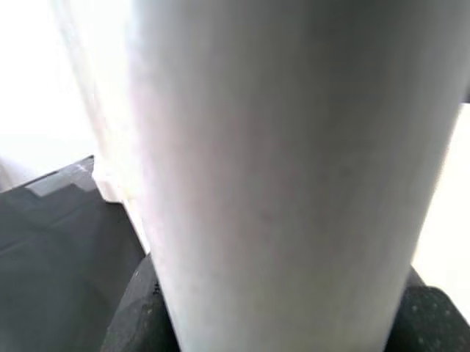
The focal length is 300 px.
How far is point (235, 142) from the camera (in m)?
0.042
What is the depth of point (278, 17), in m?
0.036
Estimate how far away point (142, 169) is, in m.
0.051
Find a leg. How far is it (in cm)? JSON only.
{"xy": [294, 177], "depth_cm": 4.4}
